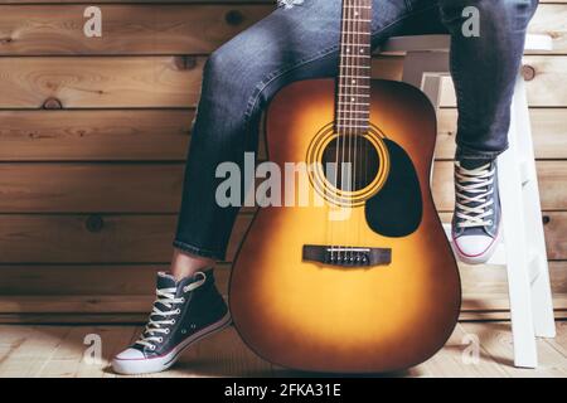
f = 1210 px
In the real world, how wide is the black sneaker @ (175, 323) (centimeters)?
Answer:
About 10 cm, judging by the image.
Guess the length of the guitar bridge. Answer in centimeters.
Answer:
Somewhere around 15 cm.
Estimate the camera's range to the stool leg @ (515, 253). Answer in centimeters.
Answer:
The depth is 217 cm.
